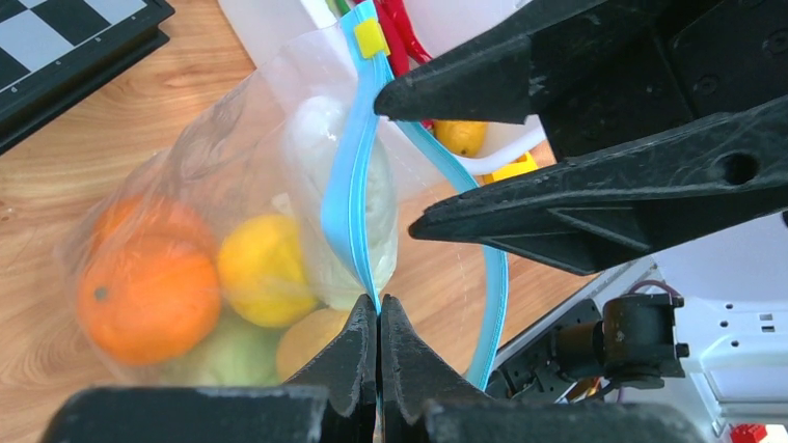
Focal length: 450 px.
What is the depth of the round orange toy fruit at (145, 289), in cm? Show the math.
Physical size: about 6.7 cm
Edges: (131, 241), (167, 359)
Apparent size = sqrt((167 - 131)^2 + (359 - 241)^2) = 123 px
Distance from the camera = focal length * physical size / apparent size = 450 * 6.7 / 123 = 24.5 cm
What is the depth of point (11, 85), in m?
0.292
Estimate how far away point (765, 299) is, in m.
0.641
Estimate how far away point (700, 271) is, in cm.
69.1
